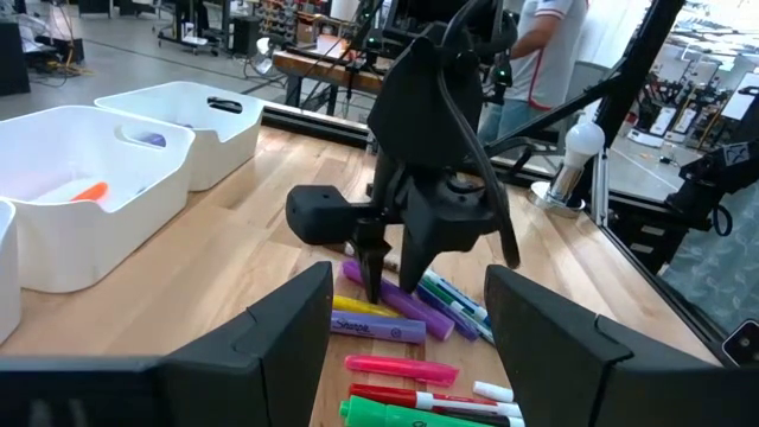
As seen in the picture, which way should the gripper move horizontally to close the gap between itself and the green marker at <362, 409>? Format: JSON Answer: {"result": "left"}
Horizontally in the image, which side of the gripper is the yellow highlighter marker at <344, 303> on? Format: JSON Answer: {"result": "left"}
For the gripper to reach the yellow highlighter marker at <344, 303>, is the correct image-space direction down or up? Format: JSON Answer: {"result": "down"}
Down or up in the image: which way moves the gripper away from the green marker at <362, 409>? Format: JSON Answer: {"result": "up"}
Straight-line from the fingertips, is the red marker at <404, 397> further than 30 centimetres away? Format: JSON Answer: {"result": false}
